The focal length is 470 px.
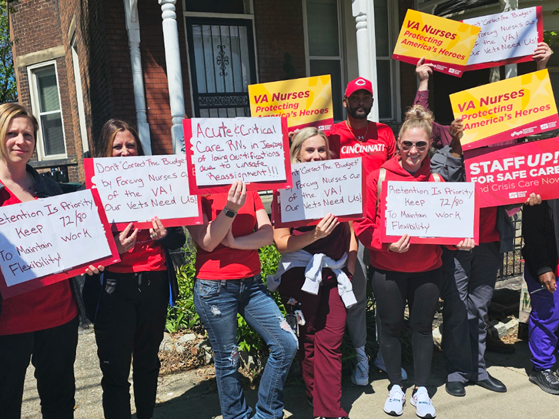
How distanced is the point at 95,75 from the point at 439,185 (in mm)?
7997

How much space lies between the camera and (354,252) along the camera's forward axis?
10.9 ft

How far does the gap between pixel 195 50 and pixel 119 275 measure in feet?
22.2

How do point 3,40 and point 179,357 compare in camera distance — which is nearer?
point 179,357

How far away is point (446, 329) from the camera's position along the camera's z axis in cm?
362

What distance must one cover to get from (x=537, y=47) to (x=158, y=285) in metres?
3.38

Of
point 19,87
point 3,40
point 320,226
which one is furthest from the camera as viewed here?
point 3,40

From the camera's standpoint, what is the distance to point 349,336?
3.91m

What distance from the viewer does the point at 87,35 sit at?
9.46 m

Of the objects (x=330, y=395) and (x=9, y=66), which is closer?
(x=330, y=395)

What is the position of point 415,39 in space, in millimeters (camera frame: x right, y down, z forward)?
(1126, -1415, 3973)

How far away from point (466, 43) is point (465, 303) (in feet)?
6.89

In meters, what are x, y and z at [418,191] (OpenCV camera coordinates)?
(0.91, -0.12, 3.14)

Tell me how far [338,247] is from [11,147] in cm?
204

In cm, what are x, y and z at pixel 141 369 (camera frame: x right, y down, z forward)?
(-85, 98, 285)

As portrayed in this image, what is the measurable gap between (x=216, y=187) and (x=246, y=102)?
6599 mm

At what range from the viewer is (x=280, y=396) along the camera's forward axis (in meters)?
3.01

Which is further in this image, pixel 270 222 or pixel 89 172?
pixel 270 222

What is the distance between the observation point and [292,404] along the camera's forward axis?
358 cm

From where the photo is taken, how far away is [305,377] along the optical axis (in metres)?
3.37

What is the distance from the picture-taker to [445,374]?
404 cm

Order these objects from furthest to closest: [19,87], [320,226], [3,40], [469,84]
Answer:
[3,40] → [19,87] → [469,84] → [320,226]

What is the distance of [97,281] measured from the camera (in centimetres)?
270
